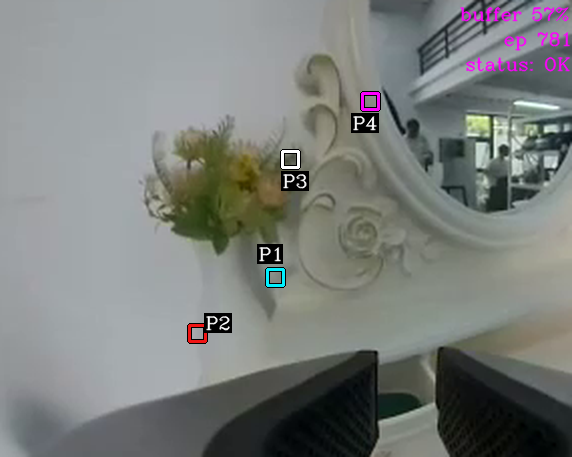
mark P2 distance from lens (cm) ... 40.4
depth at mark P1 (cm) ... 44.5
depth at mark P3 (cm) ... 38.3
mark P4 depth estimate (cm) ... 34.8
